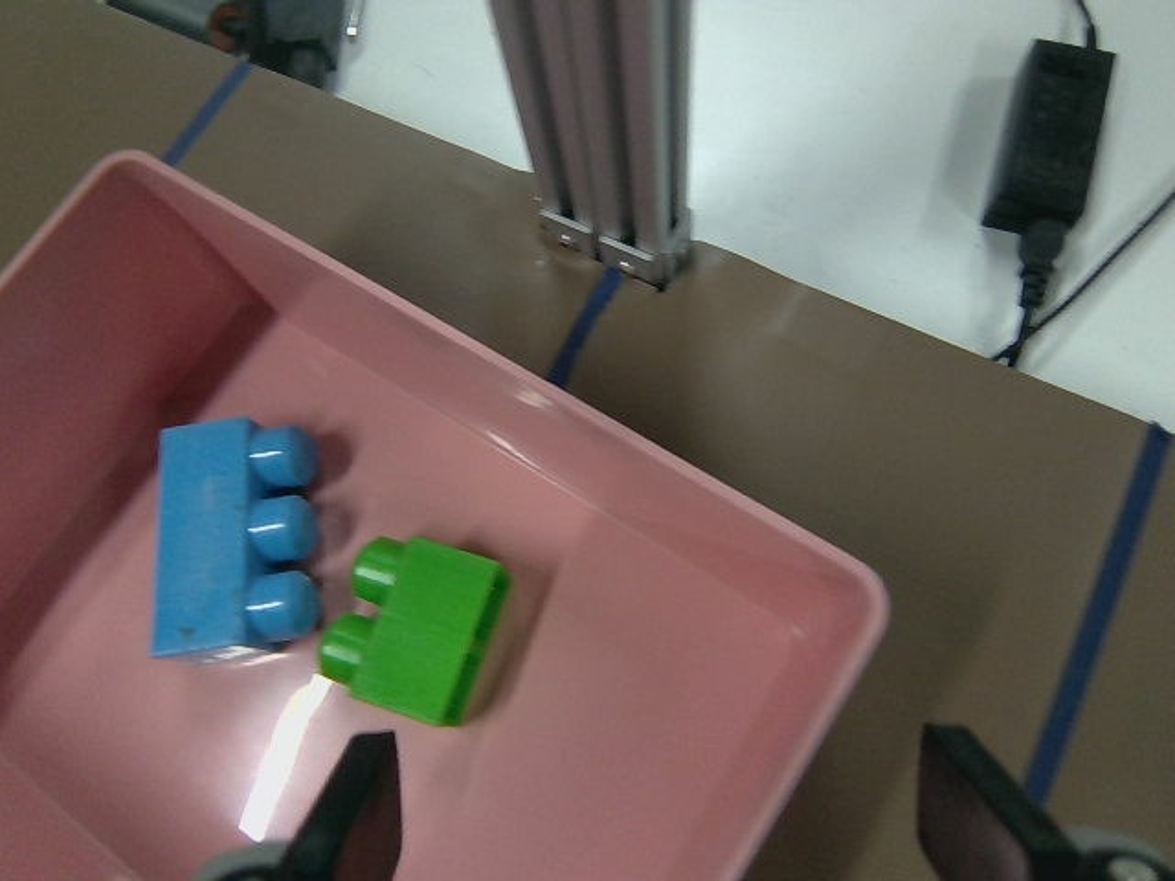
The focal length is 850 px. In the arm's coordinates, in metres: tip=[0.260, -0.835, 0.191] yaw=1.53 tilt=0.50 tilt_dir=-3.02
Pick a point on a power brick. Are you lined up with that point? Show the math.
Power brick: at (1045, 109)
Going straight down, the gripper lands at: (671, 766)
Offset right in the picture: about 0.210 m
Offset up in the picture: about 0.313 m
Picture right, in the arm's axes = (cos(yaw), sin(yaw)) = (cos(1.53), sin(1.53)) = (0.041, 0.999)
Picture up, in the arm's axes = (-sin(yaw), cos(yaw)) = (-0.999, 0.041)
Move = offset right * picture right + offset up * picture up = 0.210 * (0.041, 0.999) + 0.313 * (-0.999, 0.041) = (-0.304, 0.223) m
New position = tip + move = (0.260, -0.835) + (-0.304, 0.223) = (-0.044, -0.612) m
Distance to move = sqrt((-0.304)^2 + 0.223^2) = 0.377 m
Lined up (within 0.02 m)? 0.377 >= 0.02, so no
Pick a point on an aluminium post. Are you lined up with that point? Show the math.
Aluminium post: at (599, 129)
Going straight down, the gripper lands at: (671, 766)
Offset right in the picture: about -0.011 m
Offset up in the picture: about 0.208 m
Picture right, in the arm's axes = (cos(yaw), sin(yaw)) = (cos(1.53), sin(1.53)) = (0.041, 0.999)
Picture up, in the arm's axes = (-sin(yaw), cos(yaw)) = (-0.999, 0.041)
Move = offset right * picture right + offset up * picture up = -0.011 * (0.041, 0.999) + 0.208 * (-0.999, 0.041) = (-0.208, -0.002) m
New position = tip + move = (0.260, -0.835) + (-0.208, -0.002) = (0.052, -0.837) m
Distance to move = sqrt((-0.208)^2 + (-0.002)^2) = 0.208 m
Lined up (within 0.02 m)? 0.208 >= 0.02, so no
